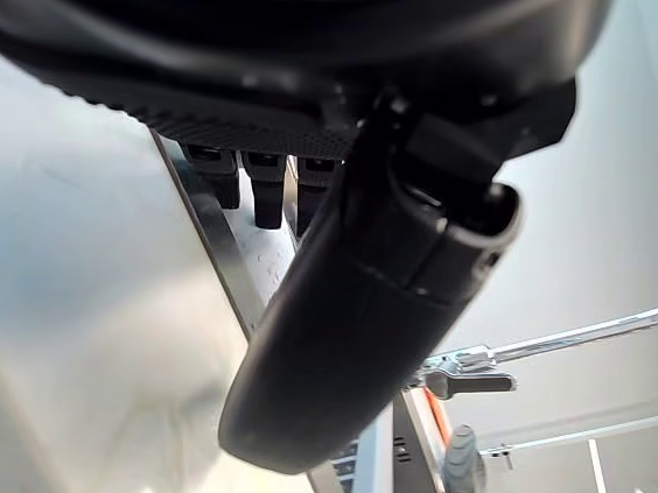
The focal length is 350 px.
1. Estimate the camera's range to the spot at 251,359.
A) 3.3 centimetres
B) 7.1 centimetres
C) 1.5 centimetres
B) 7.1 centimetres
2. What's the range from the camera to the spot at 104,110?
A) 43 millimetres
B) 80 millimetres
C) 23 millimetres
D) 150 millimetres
D) 150 millimetres
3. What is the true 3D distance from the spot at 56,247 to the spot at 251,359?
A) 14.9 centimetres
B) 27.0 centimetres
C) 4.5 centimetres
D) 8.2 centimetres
D) 8.2 centimetres
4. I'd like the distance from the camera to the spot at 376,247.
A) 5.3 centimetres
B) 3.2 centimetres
A) 5.3 centimetres
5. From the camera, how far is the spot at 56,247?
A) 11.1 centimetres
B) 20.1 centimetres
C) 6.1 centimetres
A) 11.1 centimetres
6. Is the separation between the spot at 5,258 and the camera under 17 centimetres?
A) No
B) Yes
B) Yes
